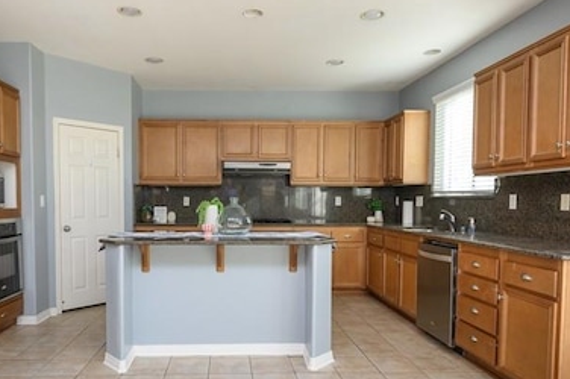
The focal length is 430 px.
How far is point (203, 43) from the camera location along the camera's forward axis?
13.7ft

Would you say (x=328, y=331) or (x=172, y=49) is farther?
(x=172, y=49)

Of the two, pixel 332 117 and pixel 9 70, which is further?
pixel 332 117

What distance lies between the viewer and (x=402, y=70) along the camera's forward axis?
17.5 feet

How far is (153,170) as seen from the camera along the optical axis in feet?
18.3

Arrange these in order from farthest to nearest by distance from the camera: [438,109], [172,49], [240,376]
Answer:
[438,109] > [172,49] > [240,376]

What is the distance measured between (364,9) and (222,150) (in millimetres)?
2755

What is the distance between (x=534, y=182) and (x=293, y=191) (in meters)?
3.19

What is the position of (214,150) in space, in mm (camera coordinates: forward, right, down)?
(5731, -958, -506)

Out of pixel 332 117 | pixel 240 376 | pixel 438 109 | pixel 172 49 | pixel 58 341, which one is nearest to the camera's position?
pixel 240 376

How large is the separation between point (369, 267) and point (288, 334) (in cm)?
240

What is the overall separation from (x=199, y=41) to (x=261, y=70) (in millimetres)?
1146

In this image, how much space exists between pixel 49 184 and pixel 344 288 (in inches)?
147

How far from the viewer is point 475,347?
10.4 feet

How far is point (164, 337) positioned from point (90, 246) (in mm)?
1915

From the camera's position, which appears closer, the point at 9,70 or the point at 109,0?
the point at 109,0

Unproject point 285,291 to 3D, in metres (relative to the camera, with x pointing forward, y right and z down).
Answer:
(3.37, 0.00, 0.81)

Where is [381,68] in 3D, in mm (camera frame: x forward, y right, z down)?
(5234, 1069, -1363)

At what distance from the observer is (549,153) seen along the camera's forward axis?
9.70ft

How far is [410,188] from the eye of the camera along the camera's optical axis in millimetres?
5837

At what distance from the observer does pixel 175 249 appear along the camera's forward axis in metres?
3.23

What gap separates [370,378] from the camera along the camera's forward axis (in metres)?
2.98

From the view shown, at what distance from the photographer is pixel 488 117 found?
3562mm
